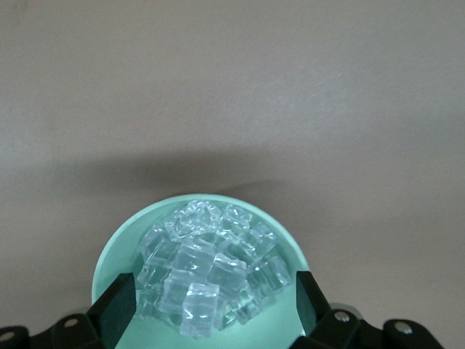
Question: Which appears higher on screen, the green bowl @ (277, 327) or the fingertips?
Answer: The fingertips.

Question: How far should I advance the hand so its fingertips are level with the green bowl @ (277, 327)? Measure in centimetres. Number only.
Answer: 2.3

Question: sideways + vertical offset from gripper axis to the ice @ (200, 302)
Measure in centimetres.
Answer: 1.3 left, then 3.4 down

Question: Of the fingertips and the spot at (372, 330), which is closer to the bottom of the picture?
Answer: The spot at (372, 330).

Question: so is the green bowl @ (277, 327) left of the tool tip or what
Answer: No.

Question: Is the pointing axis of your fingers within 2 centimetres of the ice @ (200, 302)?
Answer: No.

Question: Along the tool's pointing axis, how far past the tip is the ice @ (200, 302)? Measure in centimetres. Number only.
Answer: 3.2

